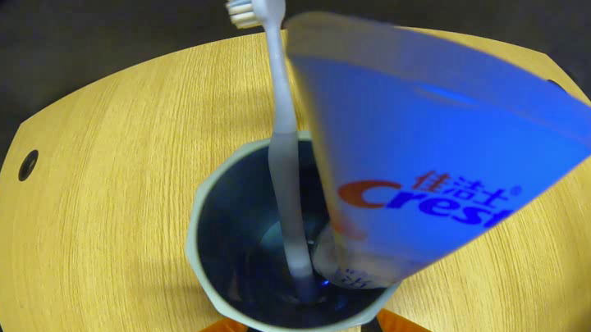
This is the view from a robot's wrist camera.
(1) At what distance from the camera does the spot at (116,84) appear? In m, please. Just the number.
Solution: 0.361
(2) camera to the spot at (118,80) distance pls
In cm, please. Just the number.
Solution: 36.1
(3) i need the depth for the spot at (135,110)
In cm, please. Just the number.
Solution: 33.1
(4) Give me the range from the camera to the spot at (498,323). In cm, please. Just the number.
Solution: 15.7
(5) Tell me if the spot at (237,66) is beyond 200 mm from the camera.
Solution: Yes.
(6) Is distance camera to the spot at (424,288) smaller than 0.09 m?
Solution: No.
